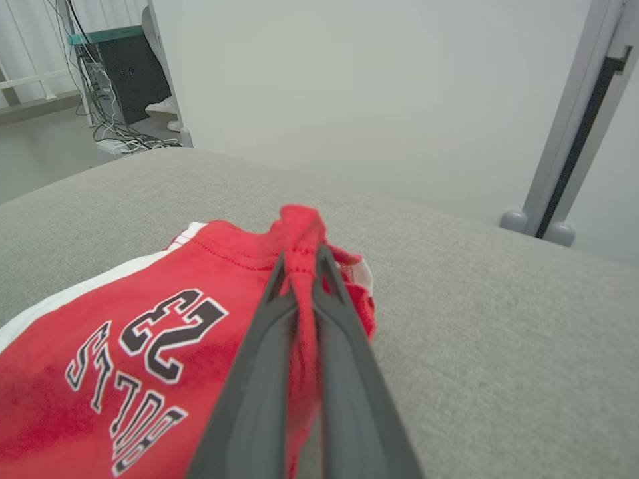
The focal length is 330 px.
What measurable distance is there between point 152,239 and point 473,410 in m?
0.292

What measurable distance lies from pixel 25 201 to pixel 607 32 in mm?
779

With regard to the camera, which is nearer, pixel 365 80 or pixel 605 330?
pixel 605 330

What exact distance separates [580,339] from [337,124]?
0.586 m

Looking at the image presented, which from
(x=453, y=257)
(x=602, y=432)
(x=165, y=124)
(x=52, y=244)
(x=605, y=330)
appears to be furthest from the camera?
(x=165, y=124)

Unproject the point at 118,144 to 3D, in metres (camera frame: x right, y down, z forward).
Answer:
(-1.009, -0.475, 1.570)

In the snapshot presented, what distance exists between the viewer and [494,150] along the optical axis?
0.535 m

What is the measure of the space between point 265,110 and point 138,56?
1.585m

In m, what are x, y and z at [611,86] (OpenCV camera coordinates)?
(0.379, -0.199, 0.415)

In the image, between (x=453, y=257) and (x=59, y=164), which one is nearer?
(x=453, y=257)

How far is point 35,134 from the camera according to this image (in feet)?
6.670

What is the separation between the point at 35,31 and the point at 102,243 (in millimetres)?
3083

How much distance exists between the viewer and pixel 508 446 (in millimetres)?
156

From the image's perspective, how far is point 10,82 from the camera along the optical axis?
7.240 ft

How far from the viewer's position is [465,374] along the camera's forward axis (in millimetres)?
187

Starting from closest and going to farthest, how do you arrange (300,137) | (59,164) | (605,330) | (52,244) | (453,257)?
1. (605,330)
2. (453,257)
3. (52,244)
4. (300,137)
5. (59,164)

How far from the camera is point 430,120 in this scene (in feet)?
1.874

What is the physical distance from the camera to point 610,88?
41.7 centimetres

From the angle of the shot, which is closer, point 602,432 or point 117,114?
point 602,432

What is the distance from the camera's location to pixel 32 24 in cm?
217.2

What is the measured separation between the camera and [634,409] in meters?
0.168

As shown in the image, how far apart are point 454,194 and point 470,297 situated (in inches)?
16.60

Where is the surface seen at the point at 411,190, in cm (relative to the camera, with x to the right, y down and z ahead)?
(18.4, -9.9, 66.2)
